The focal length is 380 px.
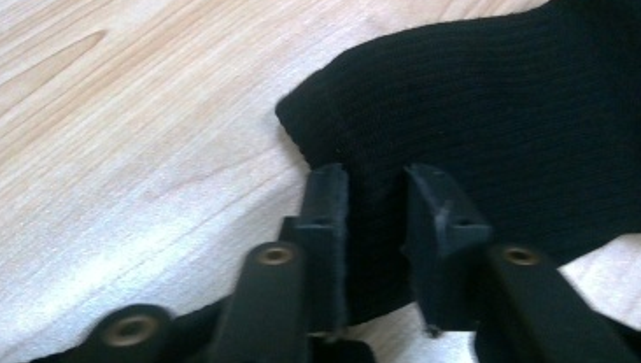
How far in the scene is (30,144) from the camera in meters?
0.122

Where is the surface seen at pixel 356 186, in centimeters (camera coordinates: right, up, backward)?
(0.9, -0.1, -9.6)

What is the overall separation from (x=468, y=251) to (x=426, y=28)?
0.245ft

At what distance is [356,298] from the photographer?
9.0 centimetres

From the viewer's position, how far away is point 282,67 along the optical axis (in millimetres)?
131

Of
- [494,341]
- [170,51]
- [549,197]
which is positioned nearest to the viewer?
[494,341]

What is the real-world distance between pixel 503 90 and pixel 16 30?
0.160m

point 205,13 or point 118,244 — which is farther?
point 205,13

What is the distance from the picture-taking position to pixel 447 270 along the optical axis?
7.1cm

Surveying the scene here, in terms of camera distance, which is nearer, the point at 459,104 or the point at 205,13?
the point at 459,104

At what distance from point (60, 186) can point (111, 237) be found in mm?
23

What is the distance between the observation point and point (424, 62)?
0.105 meters

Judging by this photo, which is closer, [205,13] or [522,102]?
[522,102]

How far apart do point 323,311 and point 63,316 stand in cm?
8.0

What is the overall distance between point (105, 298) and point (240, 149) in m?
0.057

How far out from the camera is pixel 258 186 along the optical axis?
11.8 cm

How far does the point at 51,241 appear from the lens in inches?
4.43

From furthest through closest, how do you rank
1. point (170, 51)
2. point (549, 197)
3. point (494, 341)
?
point (170, 51) → point (549, 197) → point (494, 341)

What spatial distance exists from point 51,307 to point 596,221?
14.9 cm

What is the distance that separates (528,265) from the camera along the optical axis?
64 millimetres

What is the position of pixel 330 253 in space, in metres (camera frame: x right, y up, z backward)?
(0.002, -0.014, -0.072)

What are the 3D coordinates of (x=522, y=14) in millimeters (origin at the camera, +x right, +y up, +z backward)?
(66, 54, -120)

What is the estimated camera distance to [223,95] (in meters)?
0.128
